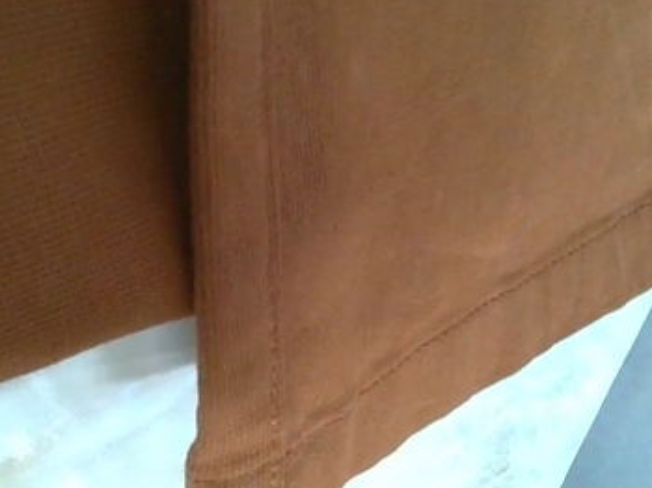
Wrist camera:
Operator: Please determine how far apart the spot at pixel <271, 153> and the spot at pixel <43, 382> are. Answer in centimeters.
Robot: 4.9 cm
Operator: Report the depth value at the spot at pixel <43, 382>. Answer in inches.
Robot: 4.2 in
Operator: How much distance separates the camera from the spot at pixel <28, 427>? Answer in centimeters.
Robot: 10.9 cm
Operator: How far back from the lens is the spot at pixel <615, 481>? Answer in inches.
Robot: 15.7 in
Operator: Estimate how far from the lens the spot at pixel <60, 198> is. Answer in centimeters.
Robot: 8.2 cm
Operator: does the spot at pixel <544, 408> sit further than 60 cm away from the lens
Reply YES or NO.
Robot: NO
